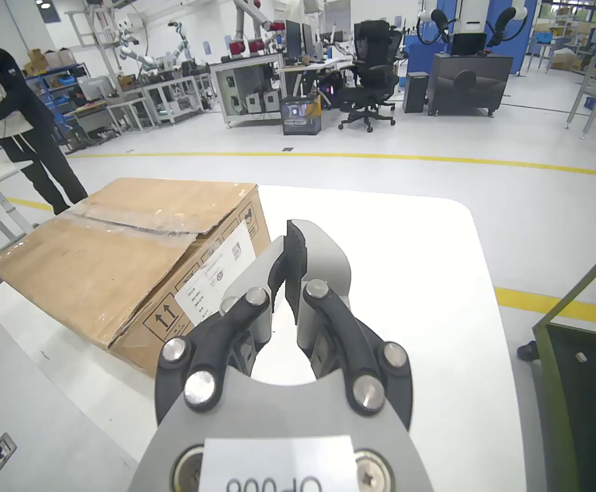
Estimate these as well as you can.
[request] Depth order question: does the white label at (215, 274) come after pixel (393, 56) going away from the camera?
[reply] No.
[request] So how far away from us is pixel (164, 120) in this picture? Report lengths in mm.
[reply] 4211 millimetres.
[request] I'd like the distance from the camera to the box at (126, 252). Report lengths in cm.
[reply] 23.4 centimetres.
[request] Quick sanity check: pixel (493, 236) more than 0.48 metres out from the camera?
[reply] Yes.
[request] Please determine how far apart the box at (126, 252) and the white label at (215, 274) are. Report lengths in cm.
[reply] 9.4 centimetres.
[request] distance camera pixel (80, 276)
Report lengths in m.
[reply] 0.214 metres.
